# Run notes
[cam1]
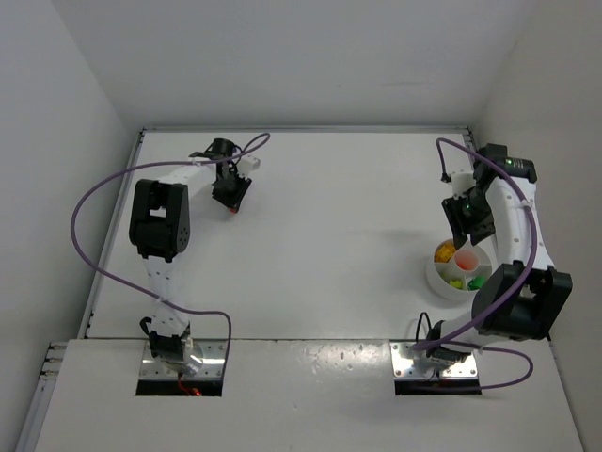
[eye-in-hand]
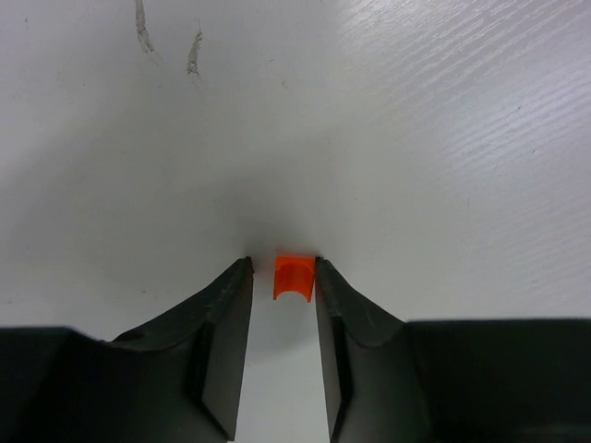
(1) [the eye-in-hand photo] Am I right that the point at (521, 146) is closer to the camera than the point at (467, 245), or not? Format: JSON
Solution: {"result": true}
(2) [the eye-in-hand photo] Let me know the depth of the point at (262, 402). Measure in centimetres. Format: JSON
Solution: {"result_cm": 19.7}
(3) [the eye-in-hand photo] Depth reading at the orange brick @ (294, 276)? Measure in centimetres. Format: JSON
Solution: {"result_cm": 14.8}
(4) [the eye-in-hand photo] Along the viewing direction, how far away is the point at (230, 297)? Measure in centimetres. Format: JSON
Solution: {"result_cm": 10.8}
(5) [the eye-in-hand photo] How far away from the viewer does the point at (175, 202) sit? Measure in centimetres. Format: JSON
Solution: {"result_cm": 13.6}
